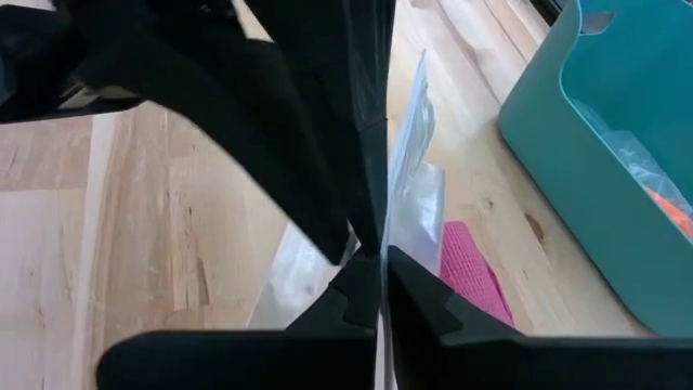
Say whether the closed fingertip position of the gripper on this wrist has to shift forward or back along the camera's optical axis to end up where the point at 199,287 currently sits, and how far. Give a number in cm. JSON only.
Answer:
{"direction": "forward", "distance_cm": 8.3}

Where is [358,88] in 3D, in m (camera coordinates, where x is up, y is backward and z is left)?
(0.025, -0.082, -0.002)

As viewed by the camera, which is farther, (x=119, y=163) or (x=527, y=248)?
(x=527, y=248)

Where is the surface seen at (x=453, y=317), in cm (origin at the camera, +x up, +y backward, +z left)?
(-2.2, -6.3, -1.9)

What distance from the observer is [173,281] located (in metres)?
0.19

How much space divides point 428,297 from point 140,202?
0.644ft

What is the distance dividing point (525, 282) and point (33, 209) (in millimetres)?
313

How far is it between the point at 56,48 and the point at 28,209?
13.7 cm

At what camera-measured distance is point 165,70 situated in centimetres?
8.0

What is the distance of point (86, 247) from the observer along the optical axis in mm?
187

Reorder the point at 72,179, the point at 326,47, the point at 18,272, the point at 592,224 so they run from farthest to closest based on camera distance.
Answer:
the point at 592,224 > the point at 72,179 > the point at 18,272 > the point at 326,47

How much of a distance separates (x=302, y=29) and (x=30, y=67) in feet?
0.27

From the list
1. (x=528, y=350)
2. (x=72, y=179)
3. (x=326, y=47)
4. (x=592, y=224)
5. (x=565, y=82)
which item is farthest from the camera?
(x=565, y=82)

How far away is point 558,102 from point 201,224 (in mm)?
264

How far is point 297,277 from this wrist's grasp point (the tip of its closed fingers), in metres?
0.11

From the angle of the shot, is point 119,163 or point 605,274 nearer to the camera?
point 119,163

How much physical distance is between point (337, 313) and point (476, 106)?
333mm

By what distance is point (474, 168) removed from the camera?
0.30 m

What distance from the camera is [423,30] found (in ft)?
1.30

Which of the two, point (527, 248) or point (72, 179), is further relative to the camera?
point (527, 248)

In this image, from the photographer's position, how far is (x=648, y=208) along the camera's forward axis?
225mm

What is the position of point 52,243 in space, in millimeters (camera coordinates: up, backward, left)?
(-25, -184, 157)

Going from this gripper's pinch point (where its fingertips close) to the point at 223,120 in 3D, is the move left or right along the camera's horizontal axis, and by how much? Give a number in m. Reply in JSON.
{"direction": "left", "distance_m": 0.042}

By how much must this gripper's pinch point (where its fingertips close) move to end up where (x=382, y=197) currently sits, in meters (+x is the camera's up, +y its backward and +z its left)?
(0.018, 0.012, 0.001)

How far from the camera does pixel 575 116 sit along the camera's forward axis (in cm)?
25.1

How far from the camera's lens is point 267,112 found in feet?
0.30

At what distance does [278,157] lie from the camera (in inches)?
3.59
